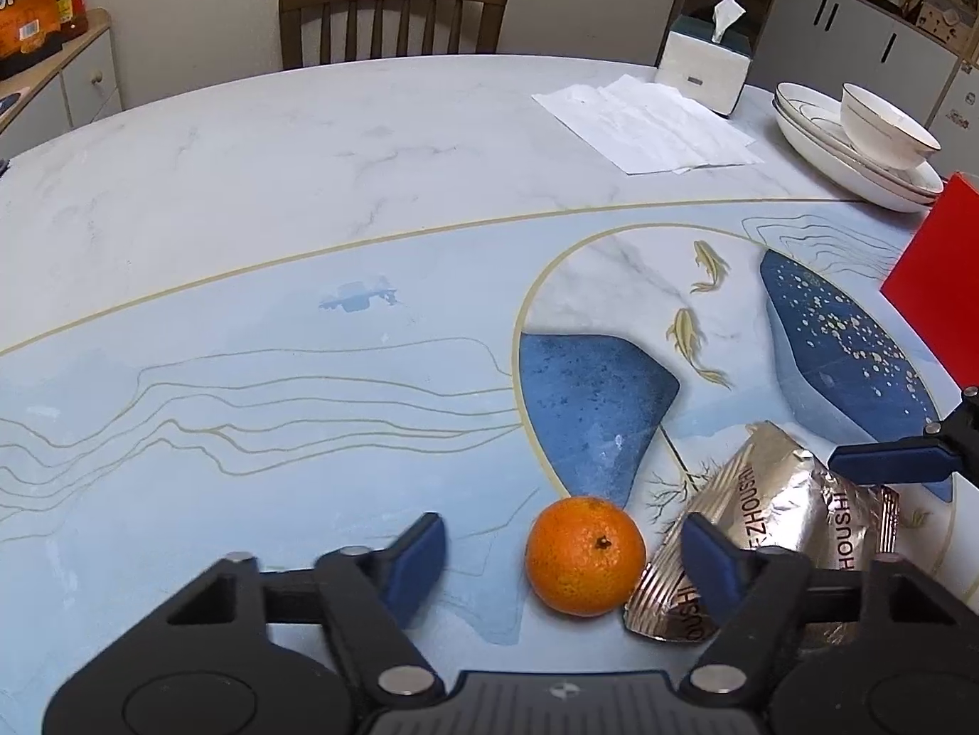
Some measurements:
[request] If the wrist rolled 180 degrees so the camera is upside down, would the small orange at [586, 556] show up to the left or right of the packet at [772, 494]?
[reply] right
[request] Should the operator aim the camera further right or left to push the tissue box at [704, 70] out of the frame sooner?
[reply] left
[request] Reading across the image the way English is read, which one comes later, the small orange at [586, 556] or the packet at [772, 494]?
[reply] the packet
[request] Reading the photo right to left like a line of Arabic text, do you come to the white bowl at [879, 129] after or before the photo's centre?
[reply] before
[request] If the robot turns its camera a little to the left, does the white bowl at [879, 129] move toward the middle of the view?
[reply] no
